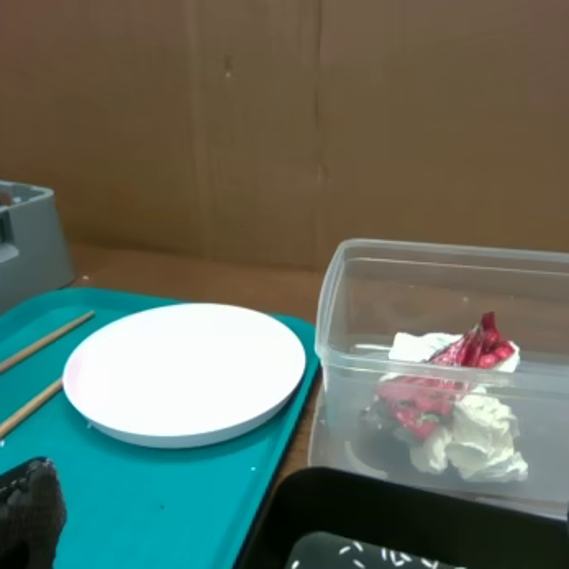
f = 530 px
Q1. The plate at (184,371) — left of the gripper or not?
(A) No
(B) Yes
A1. B

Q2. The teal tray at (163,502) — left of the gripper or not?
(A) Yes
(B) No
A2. A

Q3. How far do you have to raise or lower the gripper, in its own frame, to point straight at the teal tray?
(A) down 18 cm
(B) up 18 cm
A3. A

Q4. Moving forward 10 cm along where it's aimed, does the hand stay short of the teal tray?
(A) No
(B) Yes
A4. B

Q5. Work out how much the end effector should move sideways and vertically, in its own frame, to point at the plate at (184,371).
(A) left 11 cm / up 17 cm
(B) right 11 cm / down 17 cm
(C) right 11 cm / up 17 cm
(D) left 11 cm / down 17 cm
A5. D

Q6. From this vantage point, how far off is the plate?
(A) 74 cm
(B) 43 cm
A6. B

